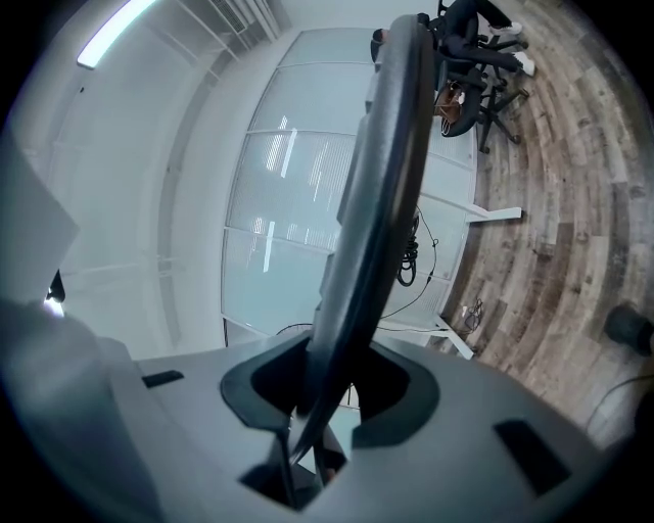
is the point at [297, 311] nearer to camera compared to the point at [429, 294]
No
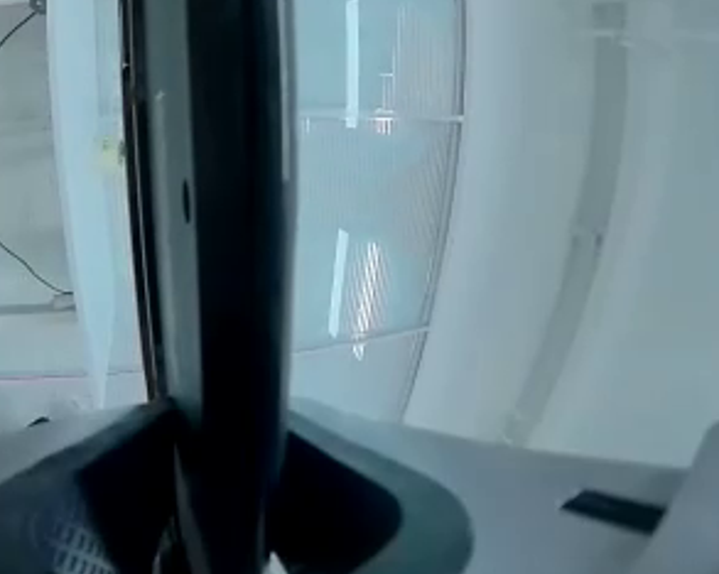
is the point at [60, 104] nearer to camera compared to the point at [376, 344]
Yes
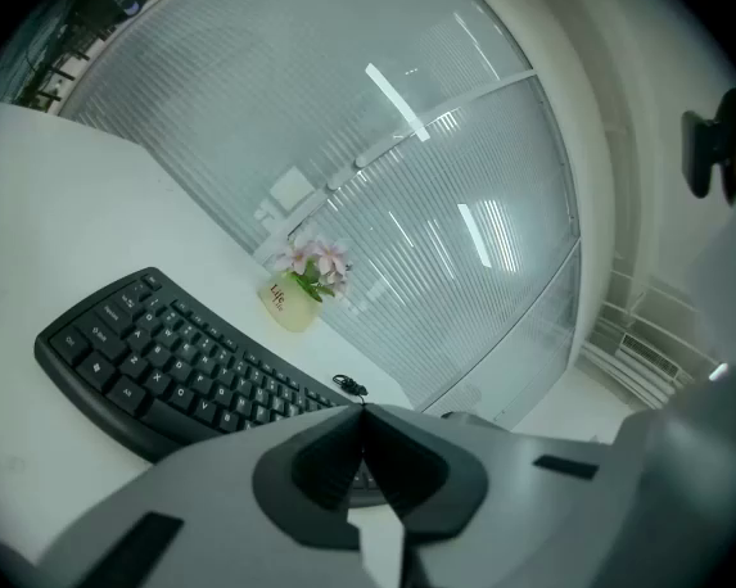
is the point at [204, 172] nearer to camera compared to the point at [478, 195]
Yes
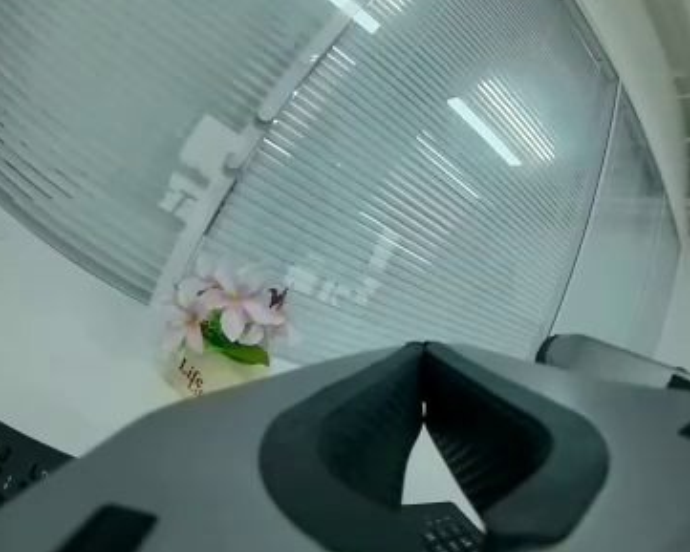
is the point at [226, 42] nearer to camera compared to the point at [652, 323]
Yes
